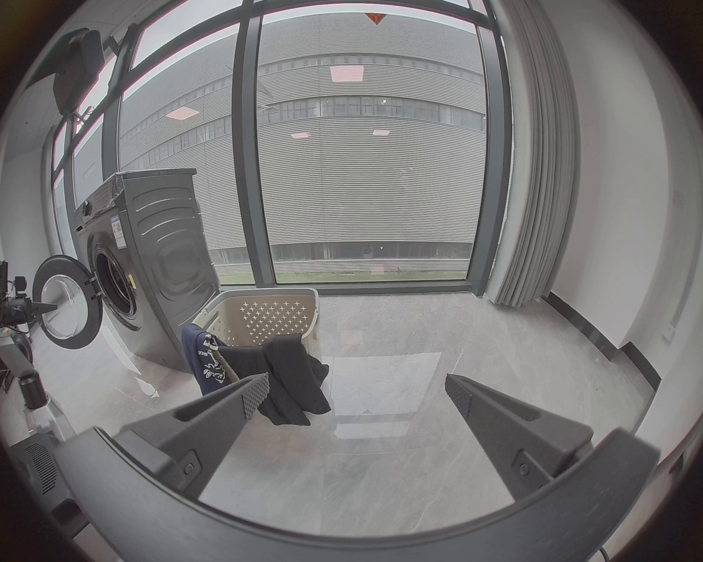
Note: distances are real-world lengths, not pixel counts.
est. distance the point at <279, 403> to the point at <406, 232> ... 114.0 centimeters
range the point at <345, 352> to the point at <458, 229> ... 108.2 centimeters
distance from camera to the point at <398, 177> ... 102.8 centimeters
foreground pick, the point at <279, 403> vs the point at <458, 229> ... the point at <279, 403>
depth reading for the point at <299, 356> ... 40.8 centimeters
